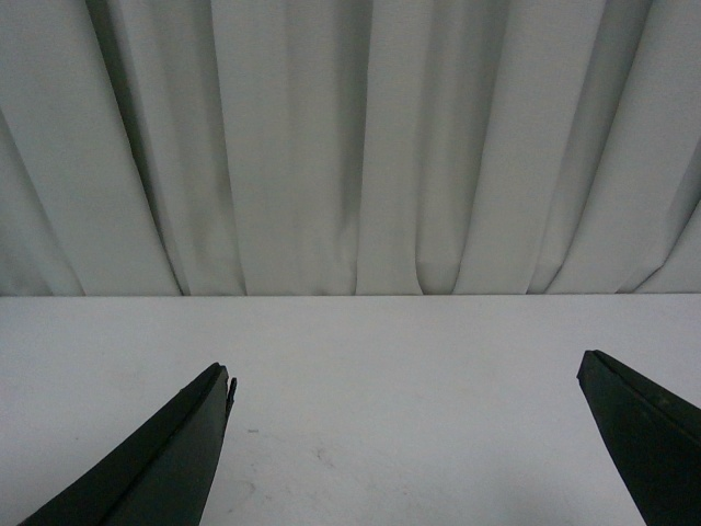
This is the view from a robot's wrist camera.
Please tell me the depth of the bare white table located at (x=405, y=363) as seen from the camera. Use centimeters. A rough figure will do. 47 cm
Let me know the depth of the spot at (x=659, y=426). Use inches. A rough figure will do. 3 in
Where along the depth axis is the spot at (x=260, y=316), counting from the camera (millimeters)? 541 mm
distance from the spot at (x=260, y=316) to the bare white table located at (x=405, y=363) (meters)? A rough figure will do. 0.19 m
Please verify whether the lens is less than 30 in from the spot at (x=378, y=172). Yes
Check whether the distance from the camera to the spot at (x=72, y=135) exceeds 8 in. Yes
